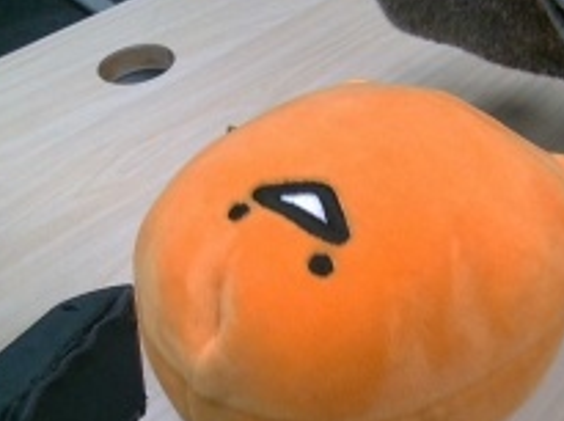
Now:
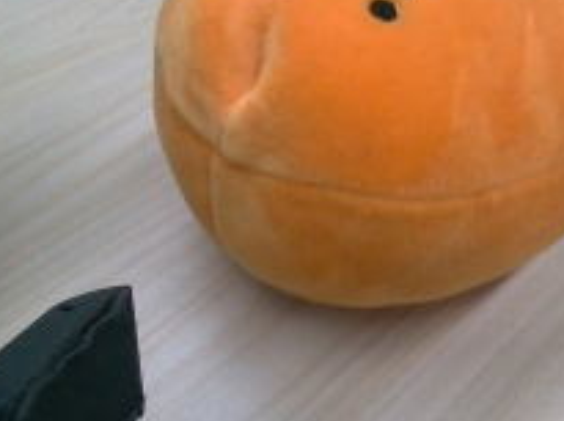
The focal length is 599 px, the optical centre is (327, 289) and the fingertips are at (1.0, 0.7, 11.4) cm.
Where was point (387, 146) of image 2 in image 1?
[332, 388]
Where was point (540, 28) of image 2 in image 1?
[465, 254]
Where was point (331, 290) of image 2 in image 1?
out of view
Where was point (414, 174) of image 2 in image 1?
[359, 407]
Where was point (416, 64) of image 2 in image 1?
[353, 313]
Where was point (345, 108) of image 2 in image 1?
[293, 359]
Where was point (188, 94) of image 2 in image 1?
[162, 337]
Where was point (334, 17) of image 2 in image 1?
[278, 279]
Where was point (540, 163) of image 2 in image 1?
[477, 373]
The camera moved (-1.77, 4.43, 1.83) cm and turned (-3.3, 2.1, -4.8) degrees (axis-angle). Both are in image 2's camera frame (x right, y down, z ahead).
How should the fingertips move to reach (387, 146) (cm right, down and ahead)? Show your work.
Same point in image 1: (332, 388)
Lens distortion: small
With the camera's turn undone = (332, 388) rotated by (3.3, -2.1, 4.8) degrees = (303, 352)
Shift in y = 352 − 146 = 206 px
Pixels from centre = 352 − 289 = 63 px
Depth = (focal length × move down − pixels from centre × move ahead) / shift = (599 × 4.43 − 63 × 1.83) / 206 = (2653.57 − 115.29) / 206 = 2538.28 / 206 = 12.3 cm
Right of the camera = (x − centre x) × depth / focal length = (387 − 327) × 12.3 / 599 = 1.2 cm
Down from the camera = (y − centre y) × depth / focal length = (146 − 289) × 12.3 / 599 = -2.9 cm
Offset = (right, down, depth) − fingertips = (1.2, -2.9, 12.3) − (1.0, 0.7, 11.4) = (0.2, -3.6, 0.9) cm
Would closing now pinch that exact spot? no
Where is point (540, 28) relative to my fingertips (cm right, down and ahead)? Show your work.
Same point in image 1: (465, 254)
Lens distortion: small
With the camera's turn undone = (465, 254) rotated by (3.3, -2.1, 4.8) degrees = (447, 230)
Shift in y = 230 − 28 = 202 px
Pixels from centre = 230 − 289 = -59 px
Depth = (focal length × move down − pixels from centre × move ahead) / shift = (599 × 4.43 − (-59) × 1.83) / 202 = (2653.57 − (-107.97)) / 202 = 2761.54 / 202 = 13.7 cm
Right of the camera = (x − centre x) × depth / focal length = (540 − 327) × 13.7 / 599 = 4.9 cm
Down from the camera = (y − centre y) × depth / focal length = (28 − 289) × 13.7 / 599 = -6.0 cm
Offset = (right, down, depth) − fingertips = (4.9, -6.0, 13.7) − (1.0, 0.7, 11.4) = (3.9, -6.7, 2.3) cm
Would closing now pinch that exact spot? no
